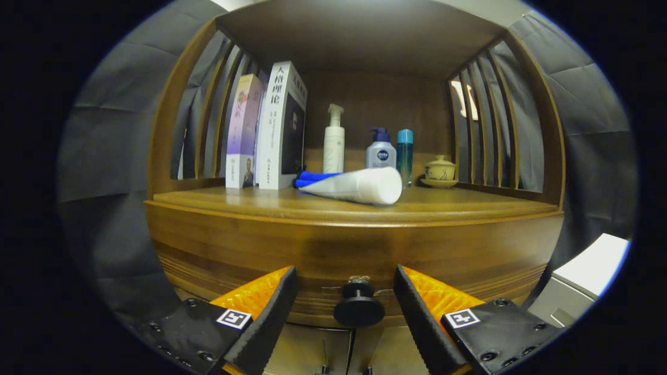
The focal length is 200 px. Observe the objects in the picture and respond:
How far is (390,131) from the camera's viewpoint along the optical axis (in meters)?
0.475

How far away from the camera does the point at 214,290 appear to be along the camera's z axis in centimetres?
16.2

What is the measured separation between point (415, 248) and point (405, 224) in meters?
0.024

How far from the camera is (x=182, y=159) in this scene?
2.099 feet

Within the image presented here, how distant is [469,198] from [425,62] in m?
0.407

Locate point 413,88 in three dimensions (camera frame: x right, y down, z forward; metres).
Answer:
(0.216, -0.318, 0.457)

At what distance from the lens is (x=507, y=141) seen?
0.249 metres

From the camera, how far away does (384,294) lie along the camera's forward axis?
0.144m

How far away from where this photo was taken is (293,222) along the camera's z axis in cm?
14.6

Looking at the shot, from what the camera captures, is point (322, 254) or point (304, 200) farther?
point (304, 200)

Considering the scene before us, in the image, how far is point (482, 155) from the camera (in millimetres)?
324

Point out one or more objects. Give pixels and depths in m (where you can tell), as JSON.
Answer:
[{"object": "pump bottle", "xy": [381, 150], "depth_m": 0.374}, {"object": "white tube", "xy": [362, 185], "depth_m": 0.183}, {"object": "bench", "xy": [247, 201]}]

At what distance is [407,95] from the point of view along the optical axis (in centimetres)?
46.1

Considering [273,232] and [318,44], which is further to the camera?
[318,44]

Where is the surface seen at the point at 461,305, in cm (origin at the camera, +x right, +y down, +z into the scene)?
(6.8, 7.4, 7.3)

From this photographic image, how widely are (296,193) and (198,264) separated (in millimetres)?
166

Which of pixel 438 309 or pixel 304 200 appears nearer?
pixel 438 309

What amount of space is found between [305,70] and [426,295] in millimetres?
599
